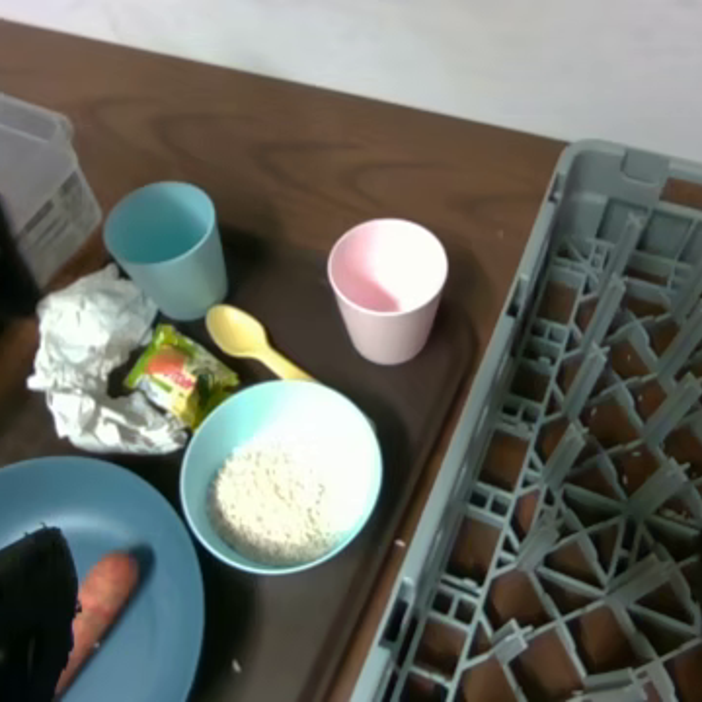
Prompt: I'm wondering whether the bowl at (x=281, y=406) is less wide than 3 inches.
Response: No.

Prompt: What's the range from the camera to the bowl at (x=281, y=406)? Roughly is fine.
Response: 41 centimetres.

